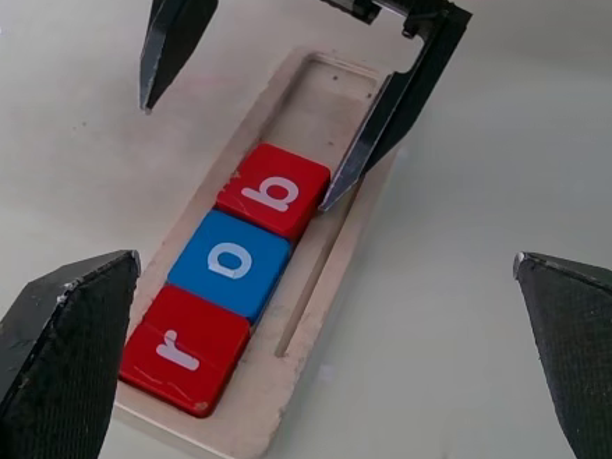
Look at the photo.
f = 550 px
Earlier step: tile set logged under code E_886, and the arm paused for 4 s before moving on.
What distance separates the point at (218, 283) from the camera? Reply in plain English. Answer: Maybe 16.7cm.
Tell me the distance from the viewpoint to the wooden tray at (326, 102). Reply in plain English. Answer: Approximately 22.5cm.
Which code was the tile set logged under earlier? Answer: E_886
Camera-to-point at (290, 444) range? Reply in plain English. Answer: The depth is 15.6cm.
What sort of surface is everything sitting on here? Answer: It's a plain, smooth, whitish surface like a tabletop.
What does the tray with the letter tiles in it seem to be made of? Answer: It seems to be made of pale wood.
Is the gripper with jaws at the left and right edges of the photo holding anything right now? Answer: No, its jaws are wide open and it isn't gripping anything.
